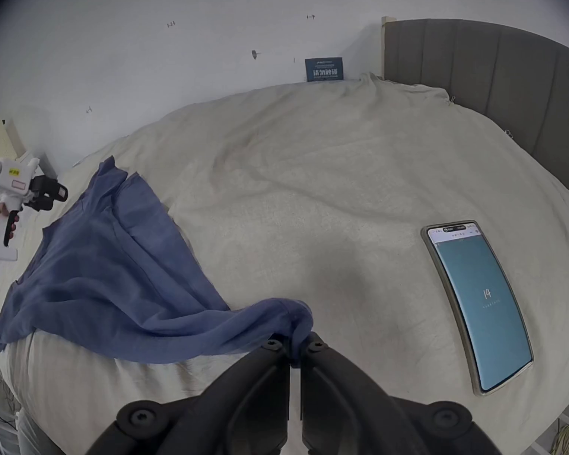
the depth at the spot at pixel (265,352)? Roughly 8.2 cm.
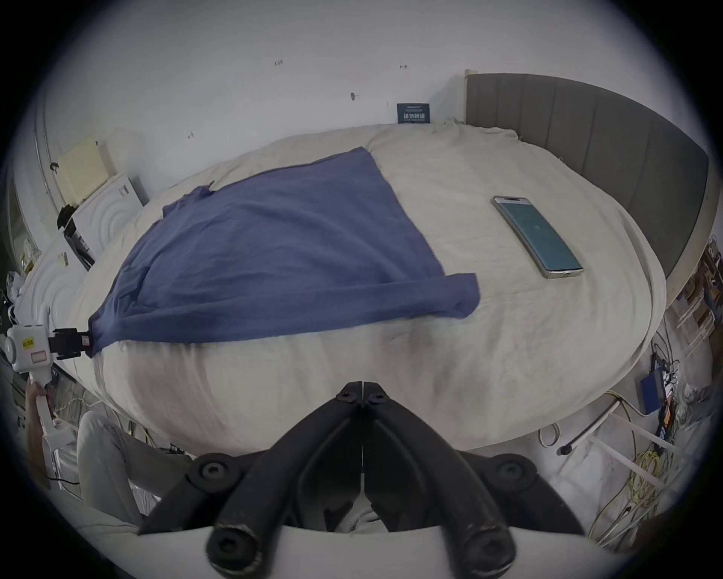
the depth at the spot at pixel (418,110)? Roughly 84.6 cm.
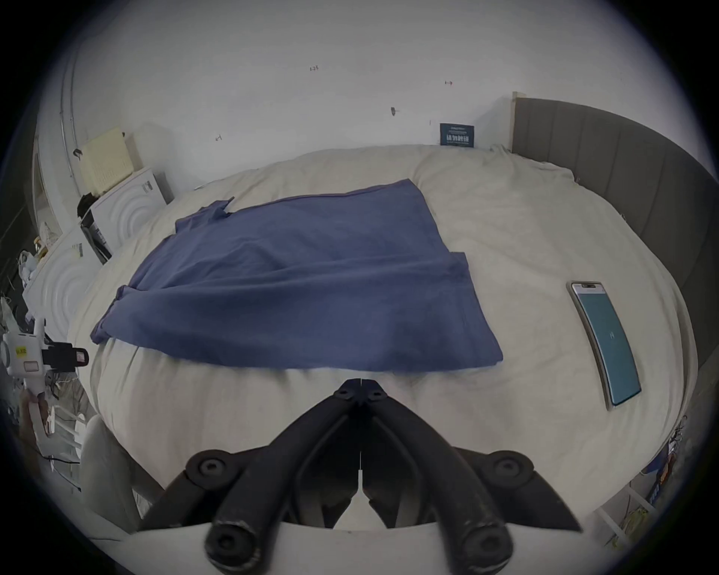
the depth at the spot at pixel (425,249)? Roughly 24.5 cm.
